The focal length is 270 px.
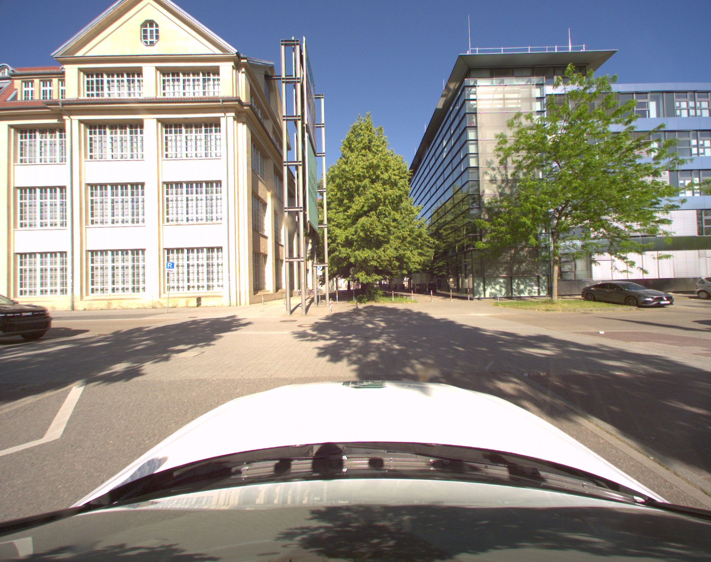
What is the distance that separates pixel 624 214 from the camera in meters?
14.6

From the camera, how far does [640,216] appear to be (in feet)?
48.2

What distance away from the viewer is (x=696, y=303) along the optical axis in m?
16.0

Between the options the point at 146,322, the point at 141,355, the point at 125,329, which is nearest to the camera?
the point at 141,355

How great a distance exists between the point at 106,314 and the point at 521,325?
2355cm

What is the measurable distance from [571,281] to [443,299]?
10.2 metres

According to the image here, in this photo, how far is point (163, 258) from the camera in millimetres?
21062

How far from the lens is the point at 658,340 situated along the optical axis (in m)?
6.62

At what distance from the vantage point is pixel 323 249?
897 inches

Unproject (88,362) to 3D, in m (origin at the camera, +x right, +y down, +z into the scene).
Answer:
(-5.67, 1.70, 5.55)

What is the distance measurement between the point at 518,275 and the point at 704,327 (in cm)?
1182

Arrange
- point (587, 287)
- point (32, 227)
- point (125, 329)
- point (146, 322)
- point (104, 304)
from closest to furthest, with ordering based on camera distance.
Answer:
1. point (125, 329)
2. point (146, 322)
3. point (587, 287)
4. point (104, 304)
5. point (32, 227)

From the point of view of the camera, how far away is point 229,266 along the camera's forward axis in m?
20.7

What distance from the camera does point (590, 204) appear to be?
1510 centimetres

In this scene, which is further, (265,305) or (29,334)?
(265,305)

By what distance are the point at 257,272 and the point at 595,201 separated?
25468 mm

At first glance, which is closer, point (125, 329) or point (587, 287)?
point (125, 329)

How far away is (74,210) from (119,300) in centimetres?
774

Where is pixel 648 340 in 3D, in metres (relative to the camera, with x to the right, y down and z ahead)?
(7.11, 1.50, 6.57)

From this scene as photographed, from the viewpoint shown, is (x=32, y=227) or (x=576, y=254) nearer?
(x=576, y=254)

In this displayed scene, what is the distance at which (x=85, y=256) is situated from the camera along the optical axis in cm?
2095

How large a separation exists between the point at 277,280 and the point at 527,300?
2485 centimetres

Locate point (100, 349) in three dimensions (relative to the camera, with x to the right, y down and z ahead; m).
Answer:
(-6.67, 1.78, 6.83)
